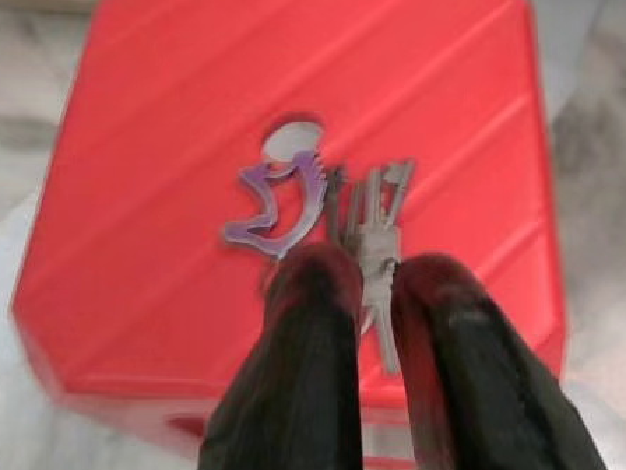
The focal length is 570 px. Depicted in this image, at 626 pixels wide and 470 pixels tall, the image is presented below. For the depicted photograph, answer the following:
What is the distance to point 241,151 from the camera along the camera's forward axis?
288 mm

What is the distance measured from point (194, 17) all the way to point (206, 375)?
20.3cm

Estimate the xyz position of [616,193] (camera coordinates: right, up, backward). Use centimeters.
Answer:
(39.8, 5.4, -71.1)

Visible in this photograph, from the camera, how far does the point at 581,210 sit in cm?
70.9

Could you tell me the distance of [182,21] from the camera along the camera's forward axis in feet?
1.083

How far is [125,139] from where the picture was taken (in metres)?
0.302

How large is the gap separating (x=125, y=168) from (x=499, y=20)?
21.4cm

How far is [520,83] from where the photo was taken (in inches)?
11.21

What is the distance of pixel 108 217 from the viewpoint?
0.284 metres

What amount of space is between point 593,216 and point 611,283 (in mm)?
92

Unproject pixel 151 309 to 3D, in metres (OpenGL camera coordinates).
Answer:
(-0.072, -0.034, -0.261)

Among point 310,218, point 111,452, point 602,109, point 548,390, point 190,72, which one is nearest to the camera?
point 548,390

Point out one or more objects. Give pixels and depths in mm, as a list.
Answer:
- purple charm (278, 202): 272 mm

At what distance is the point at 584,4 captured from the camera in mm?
837

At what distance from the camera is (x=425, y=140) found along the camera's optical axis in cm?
27.7

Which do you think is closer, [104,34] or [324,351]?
[324,351]

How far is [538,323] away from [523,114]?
107 mm

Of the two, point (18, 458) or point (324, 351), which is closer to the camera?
point (324, 351)
